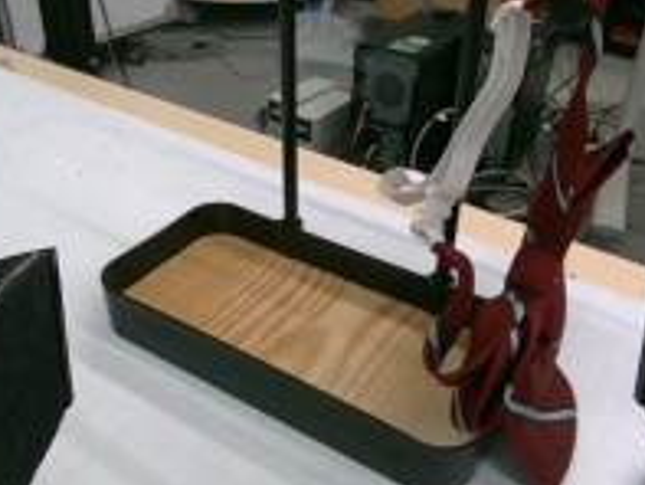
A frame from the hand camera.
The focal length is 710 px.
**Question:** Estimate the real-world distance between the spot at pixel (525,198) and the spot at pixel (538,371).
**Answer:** 150.1 cm

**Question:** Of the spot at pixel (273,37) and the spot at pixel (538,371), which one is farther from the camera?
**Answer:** the spot at pixel (273,37)

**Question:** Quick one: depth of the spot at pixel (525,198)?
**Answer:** 171.7 cm

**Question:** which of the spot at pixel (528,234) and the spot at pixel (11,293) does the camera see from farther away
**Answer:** the spot at pixel (528,234)

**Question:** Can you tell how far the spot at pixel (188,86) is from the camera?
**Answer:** 222.2 cm

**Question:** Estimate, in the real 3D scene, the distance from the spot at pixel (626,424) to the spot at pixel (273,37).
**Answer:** 248.7 cm

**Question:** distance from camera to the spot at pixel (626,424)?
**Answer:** 32.1 cm

